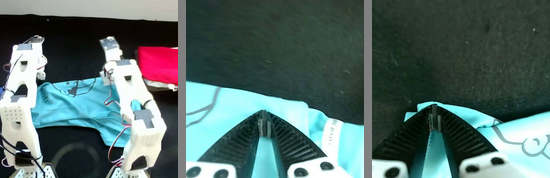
From the camera's viewpoint, is the spot at pixel x=524, y=53 closer in than the spot at pixel x=381, y=22?
Answer:
No
From the camera's viewpoint, is the spot at pixel x=407, y=8 closer in than the spot at pixel x=385, y=88?
Answer:
Yes
From the camera's viewpoint, is the spot at pixel x=448, y=55 closer in than the spot at pixel x=411, y=133?
Answer:
No
